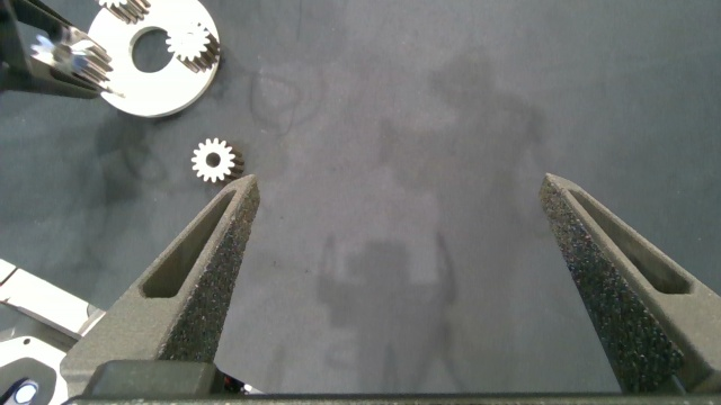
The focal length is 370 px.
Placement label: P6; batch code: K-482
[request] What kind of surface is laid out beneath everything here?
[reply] A plain dark grey surface
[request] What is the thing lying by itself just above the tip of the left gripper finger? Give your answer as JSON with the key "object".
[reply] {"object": "small gear"}
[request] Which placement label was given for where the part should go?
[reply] P6
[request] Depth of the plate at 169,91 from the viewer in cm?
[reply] Estimated at 36.9 cm.
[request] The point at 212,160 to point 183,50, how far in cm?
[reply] 10.8 cm or so.
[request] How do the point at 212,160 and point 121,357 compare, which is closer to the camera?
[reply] point 121,357
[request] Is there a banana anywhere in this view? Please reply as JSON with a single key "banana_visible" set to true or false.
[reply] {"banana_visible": false}
